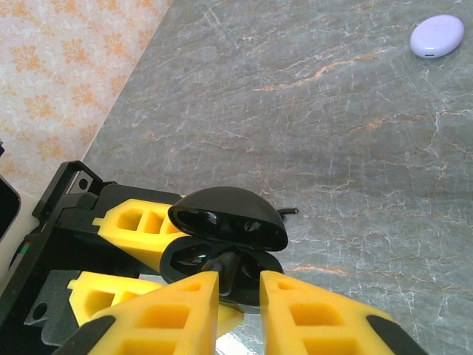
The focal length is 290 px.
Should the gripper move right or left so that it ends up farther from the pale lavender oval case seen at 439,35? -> left
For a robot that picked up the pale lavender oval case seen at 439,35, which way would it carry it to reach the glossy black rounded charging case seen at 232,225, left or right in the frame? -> left
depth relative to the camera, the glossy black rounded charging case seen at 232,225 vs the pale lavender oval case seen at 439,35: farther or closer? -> closer
